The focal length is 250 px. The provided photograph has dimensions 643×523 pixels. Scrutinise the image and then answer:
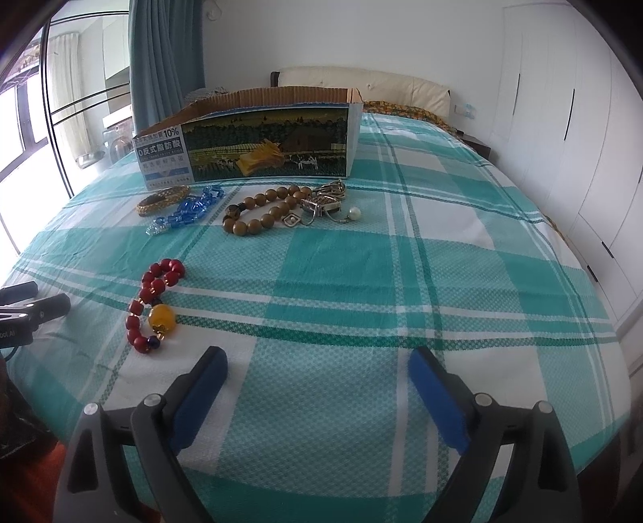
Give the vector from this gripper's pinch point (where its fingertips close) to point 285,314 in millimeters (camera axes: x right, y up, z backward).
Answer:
(-18, 17, -3)

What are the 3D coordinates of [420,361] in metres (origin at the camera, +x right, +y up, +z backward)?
(0.044, -0.035, -0.094)

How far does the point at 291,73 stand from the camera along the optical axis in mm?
1696

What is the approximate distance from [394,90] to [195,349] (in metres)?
2.462

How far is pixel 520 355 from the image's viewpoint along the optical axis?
4.16 inches

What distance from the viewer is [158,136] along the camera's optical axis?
208 mm

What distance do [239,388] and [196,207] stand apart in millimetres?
172

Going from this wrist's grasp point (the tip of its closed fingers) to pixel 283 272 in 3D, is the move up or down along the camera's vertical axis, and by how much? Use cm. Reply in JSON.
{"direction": "up", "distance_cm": 4.0}

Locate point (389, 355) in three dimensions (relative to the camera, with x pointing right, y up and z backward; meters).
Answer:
(0.036, -0.038, -0.114)

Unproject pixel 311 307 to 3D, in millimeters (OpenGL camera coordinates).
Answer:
(-3, -16, -135)

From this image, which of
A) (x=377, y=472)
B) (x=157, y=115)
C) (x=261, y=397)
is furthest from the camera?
(x=157, y=115)

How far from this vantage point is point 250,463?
0.256 feet

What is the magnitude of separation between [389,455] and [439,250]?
14.5 cm

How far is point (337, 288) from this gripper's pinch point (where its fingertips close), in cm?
3.6

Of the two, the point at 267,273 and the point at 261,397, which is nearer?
the point at 261,397

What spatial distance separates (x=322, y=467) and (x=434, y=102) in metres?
2.604

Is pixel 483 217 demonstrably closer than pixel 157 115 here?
Yes

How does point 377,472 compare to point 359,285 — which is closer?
point 377,472

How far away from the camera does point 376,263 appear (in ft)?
0.525

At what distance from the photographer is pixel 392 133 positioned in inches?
16.58

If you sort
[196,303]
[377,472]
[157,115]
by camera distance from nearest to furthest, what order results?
[377,472]
[196,303]
[157,115]

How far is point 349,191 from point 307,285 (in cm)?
12.9

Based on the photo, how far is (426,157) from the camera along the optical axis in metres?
0.329

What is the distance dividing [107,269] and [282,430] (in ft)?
0.639

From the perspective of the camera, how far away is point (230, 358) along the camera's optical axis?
11.3cm

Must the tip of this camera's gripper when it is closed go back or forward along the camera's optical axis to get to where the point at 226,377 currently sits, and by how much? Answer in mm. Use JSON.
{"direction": "back", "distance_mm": 26}

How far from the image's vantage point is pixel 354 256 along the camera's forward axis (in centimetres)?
16.4
